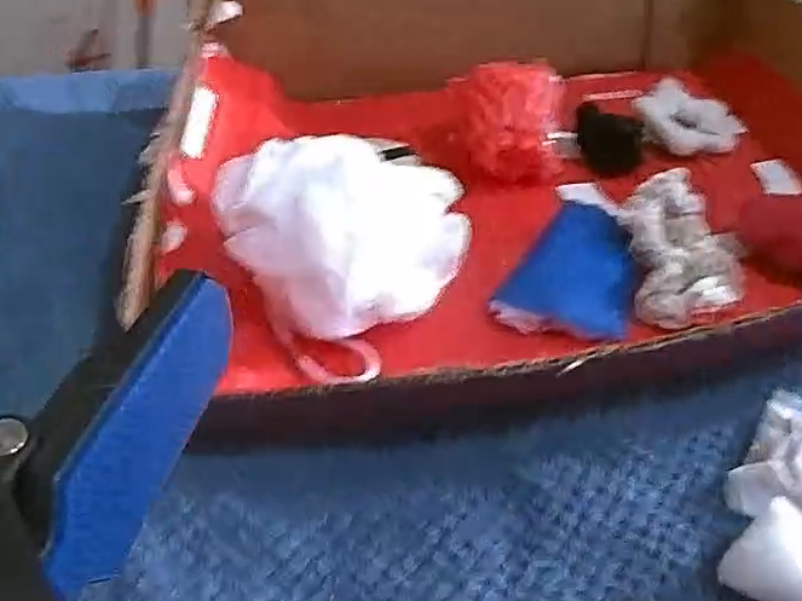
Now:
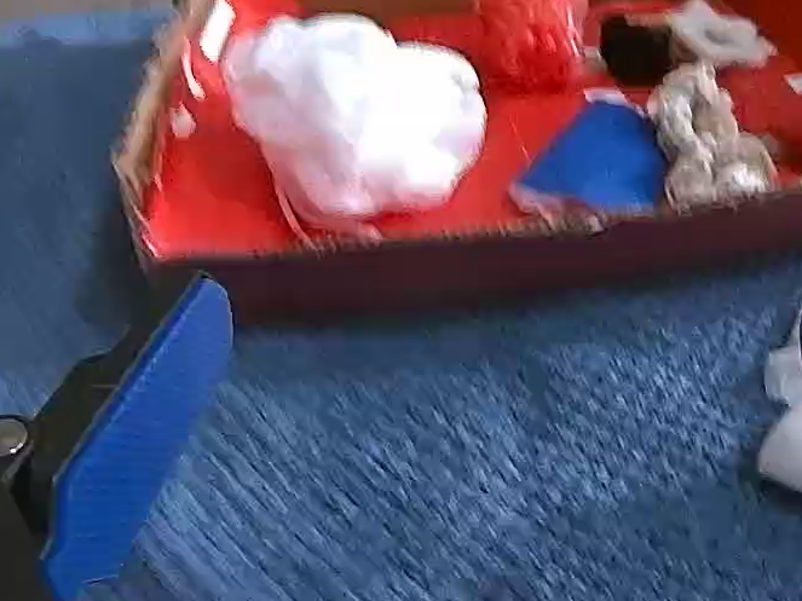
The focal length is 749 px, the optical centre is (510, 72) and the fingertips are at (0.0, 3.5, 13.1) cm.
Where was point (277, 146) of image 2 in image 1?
[269, 276]
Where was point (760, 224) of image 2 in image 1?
[725, 345]
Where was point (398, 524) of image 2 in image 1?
out of view
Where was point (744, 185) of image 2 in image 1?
[712, 300]
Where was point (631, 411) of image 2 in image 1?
[605, 523]
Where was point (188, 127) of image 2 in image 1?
[177, 238]
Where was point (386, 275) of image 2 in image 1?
[379, 401]
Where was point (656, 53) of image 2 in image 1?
[628, 142]
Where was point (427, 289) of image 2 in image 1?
[417, 411]
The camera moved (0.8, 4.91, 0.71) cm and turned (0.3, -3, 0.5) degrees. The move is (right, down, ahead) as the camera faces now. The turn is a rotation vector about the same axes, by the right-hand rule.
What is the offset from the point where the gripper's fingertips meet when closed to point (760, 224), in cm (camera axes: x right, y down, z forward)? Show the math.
Same point in image 1: (725, 345)
Lens distortion: too large to triangulate
Estimated depth ≈ 24.0 cm
Right of the camera ≈ 8.4 cm
Down from the camera ≈ 5.1 cm
Offset = (right, down, depth) − fingertips = (8.4, 5.1, 24.0) − (0.0, 3.5, 13.1) = (8.4, 1.6, 10.9) cm
Between the fingers? no
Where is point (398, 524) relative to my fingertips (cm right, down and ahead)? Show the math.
Same point in image 1: out of view, so can't triangulate
Estimated depth ≈ 16.6 cm
Right of the camera ≈ -2.9 cm
Down from the camera ≈ 11.6 cm
Offset = (right, down, depth) − fingertips = (-2.9, 11.6, 16.6) − (0.0, 3.5, 13.1) = (-2.9, 8.1, 3.5) cm
Between the fingers? no
